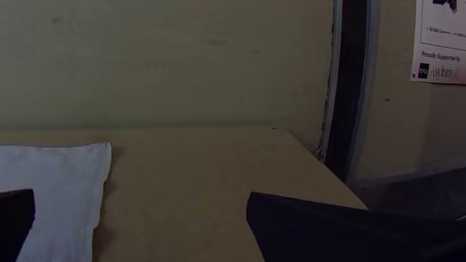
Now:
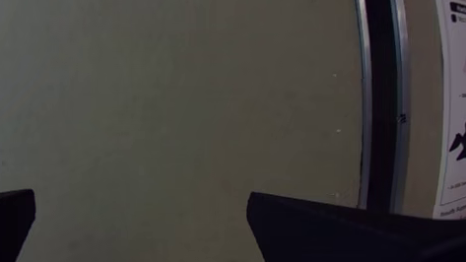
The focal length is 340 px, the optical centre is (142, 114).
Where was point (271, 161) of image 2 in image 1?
out of view
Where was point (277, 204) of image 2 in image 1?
on the gripper
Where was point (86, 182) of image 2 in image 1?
out of view
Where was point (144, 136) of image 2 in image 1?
out of view
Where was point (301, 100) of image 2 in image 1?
out of view
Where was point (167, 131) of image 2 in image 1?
out of view
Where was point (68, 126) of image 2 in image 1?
out of view
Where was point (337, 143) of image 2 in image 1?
out of view
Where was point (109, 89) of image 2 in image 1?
out of view
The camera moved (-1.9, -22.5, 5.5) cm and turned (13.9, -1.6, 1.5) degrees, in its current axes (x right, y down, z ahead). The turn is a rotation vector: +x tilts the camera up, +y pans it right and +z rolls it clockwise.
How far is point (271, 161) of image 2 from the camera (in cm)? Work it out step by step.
In image 1: out of view, so can't triangulate
Estimated depth ≈ 48.9 cm
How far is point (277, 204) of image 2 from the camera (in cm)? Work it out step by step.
In image 1: it moves with the camera, so can't triangulate
Estimated depth ≈ 8.7 cm
